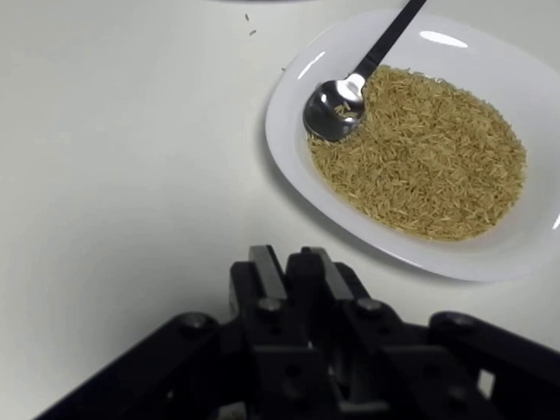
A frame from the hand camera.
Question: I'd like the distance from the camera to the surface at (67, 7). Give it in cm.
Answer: 43.7 cm

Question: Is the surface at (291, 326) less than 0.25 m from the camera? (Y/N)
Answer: Y

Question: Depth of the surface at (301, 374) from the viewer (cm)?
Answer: 10.0 cm

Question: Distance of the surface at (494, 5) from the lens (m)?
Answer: 0.514 m

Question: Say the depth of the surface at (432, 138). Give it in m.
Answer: 0.409 m

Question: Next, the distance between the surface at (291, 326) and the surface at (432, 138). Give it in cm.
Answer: 31.8 cm

